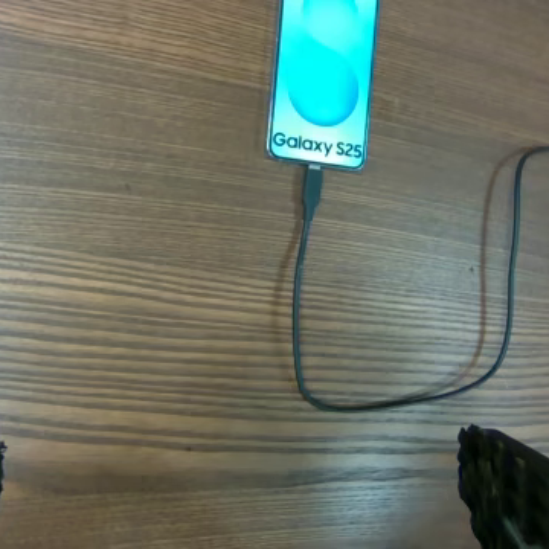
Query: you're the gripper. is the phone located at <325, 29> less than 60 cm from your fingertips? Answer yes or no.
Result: Yes
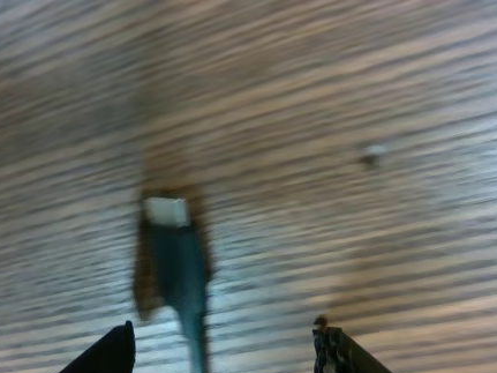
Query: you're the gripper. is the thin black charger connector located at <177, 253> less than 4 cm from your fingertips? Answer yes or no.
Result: Yes
